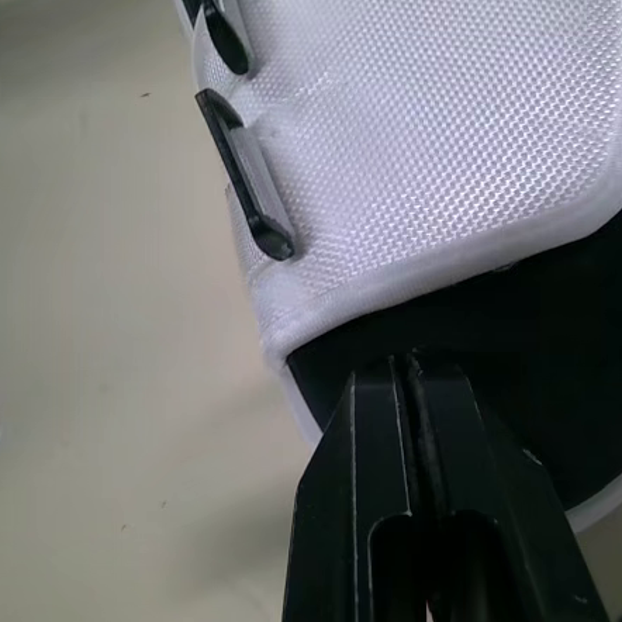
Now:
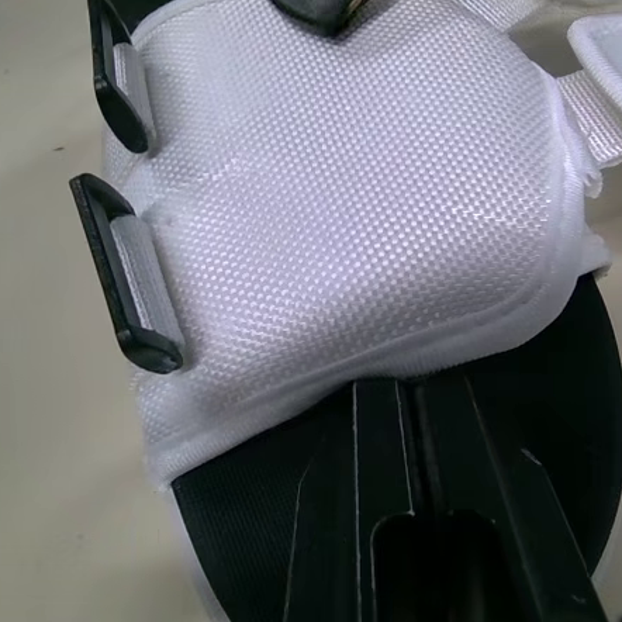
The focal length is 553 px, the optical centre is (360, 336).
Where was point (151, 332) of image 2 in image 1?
[272, 221]
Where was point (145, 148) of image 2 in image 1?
[246, 69]
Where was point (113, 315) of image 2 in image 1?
[243, 204]
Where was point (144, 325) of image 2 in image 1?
[267, 214]
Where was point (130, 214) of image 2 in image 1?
[241, 126]
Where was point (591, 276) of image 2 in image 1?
out of view
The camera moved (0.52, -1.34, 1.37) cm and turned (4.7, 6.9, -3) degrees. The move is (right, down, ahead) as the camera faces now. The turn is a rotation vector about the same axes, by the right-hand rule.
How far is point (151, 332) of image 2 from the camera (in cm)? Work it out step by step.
In image 1: (272, 221)
Lens distortion: small
With the camera's turn undone = (272, 221) rotated by (-4.7, -6.9, 3) degrees = (209, 259)
Shift in y = 259 - 332 = -73 px
Pixels from centre = 259 - 336 = -77 px
Depth = (focal length * move down - pixels from centre * move ahead) / shift = (553 * (-1.34) - (-77) * 1.37) / (-73) = (-741.02 - (-105.49)) / (-73) = -635.53 / (-73) = 8.7 cm
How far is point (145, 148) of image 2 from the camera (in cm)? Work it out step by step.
In image 1: (246, 69)
Lens distortion: small
With the camera's turn undone = (246, 69) rotated by (-4.7, -6.9, 3) degrees = (193, 109)
Shift in x = 193 - 145 = 48 px
Pixels from centre = 193 - 360 = -167 px
Depth = (focal length * move right - pixels from centre * move ahead) / shift = (553 * 0.52 - (-167) * 1.37) / 48 = (287.56 - (-228.79)) / 48 = 516.35 / 48 = 10.8 cm
